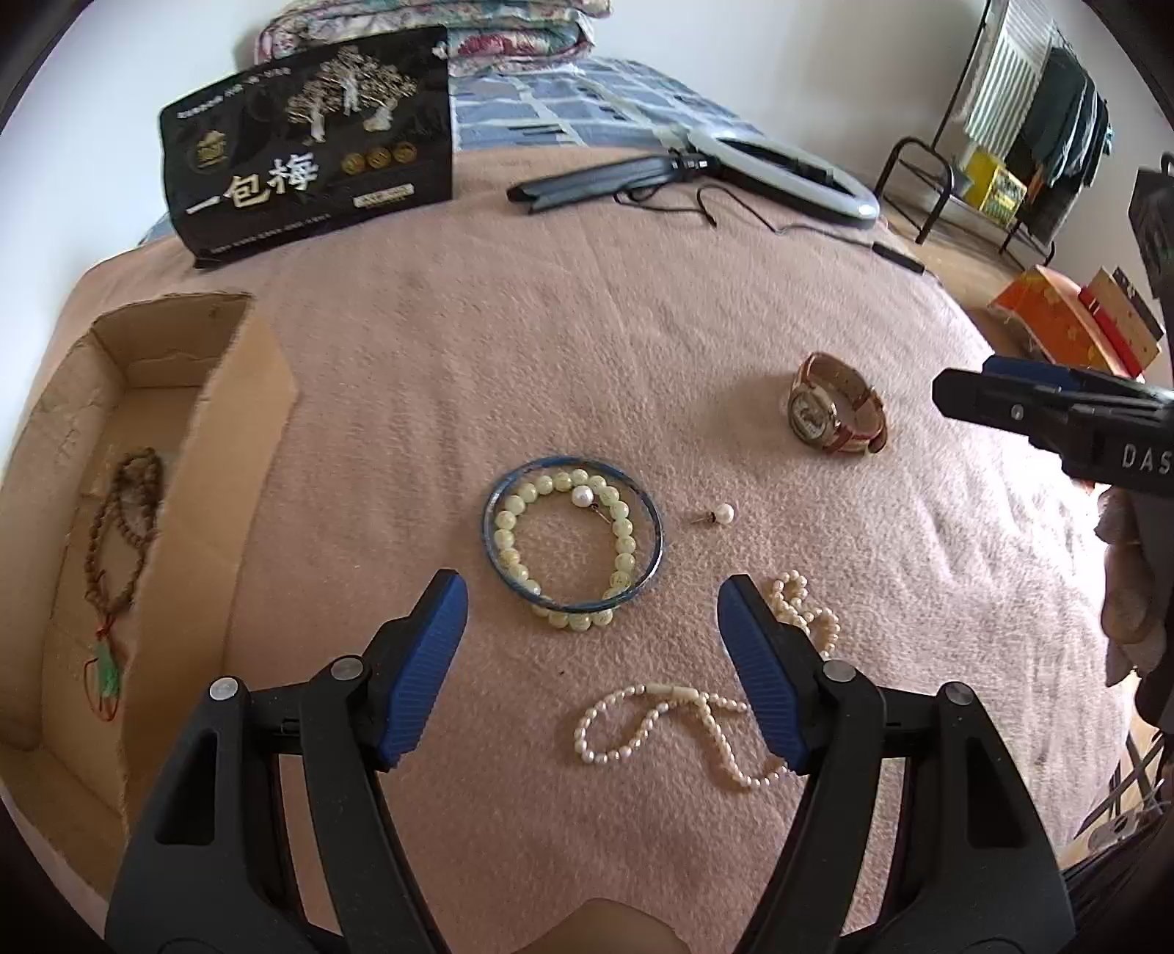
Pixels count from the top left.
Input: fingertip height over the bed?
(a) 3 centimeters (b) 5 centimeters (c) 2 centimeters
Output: a
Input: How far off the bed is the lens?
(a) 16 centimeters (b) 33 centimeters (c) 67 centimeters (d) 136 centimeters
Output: a
